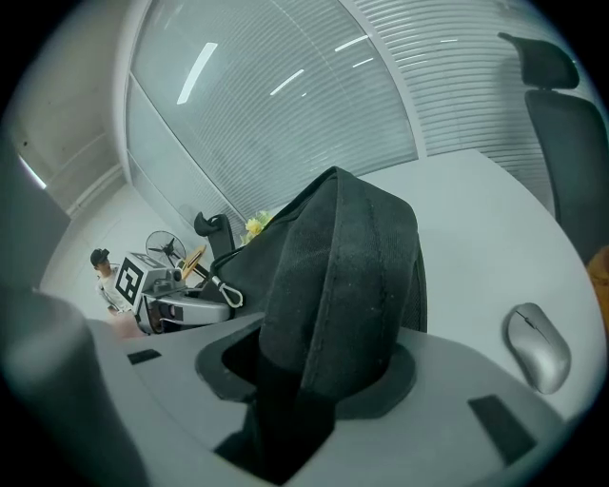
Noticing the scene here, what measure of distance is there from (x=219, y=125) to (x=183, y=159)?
0.487 metres

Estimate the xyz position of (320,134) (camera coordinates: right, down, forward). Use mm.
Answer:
(55, -395, 457)

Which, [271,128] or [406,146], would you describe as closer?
[406,146]

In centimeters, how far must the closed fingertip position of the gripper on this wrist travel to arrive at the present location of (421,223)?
28.5

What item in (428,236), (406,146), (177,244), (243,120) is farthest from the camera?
(177,244)

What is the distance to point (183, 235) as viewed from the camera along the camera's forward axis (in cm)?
197.9

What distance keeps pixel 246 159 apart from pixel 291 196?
0.300 m

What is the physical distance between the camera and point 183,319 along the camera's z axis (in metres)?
0.133

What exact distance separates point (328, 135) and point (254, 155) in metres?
0.366

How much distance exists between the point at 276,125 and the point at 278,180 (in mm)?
257

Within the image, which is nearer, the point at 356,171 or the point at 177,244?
the point at 356,171

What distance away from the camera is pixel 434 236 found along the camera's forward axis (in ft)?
0.672

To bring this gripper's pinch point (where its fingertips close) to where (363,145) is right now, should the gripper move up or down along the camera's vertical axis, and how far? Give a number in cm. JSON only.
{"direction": "up", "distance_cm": 39.6}

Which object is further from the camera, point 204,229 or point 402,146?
point 204,229

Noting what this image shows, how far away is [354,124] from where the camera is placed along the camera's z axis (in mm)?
391

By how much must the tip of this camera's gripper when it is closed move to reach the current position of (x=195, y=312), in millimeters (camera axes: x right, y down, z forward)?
(-126, 33, 32)

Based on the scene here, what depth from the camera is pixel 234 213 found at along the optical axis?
1005mm

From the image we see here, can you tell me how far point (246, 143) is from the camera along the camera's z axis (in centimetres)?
56.9

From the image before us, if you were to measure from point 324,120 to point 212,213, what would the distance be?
113.9 cm

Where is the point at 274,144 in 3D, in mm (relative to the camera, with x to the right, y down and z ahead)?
(-132, -419, 541)

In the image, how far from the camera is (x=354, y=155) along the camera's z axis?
47.3cm

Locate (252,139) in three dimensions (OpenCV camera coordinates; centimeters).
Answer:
(-23.7, -46.2, 54.7)

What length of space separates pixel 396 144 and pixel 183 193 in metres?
1.591

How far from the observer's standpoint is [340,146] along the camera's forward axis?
0.466 meters

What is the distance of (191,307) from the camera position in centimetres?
13.8

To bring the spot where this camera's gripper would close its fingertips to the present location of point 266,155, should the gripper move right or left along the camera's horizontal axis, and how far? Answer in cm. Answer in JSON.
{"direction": "left", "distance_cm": 16.9}

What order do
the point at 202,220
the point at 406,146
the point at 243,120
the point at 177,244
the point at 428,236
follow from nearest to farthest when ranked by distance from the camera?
1. the point at 428,236
2. the point at 406,146
3. the point at 243,120
4. the point at 202,220
5. the point at 177,244
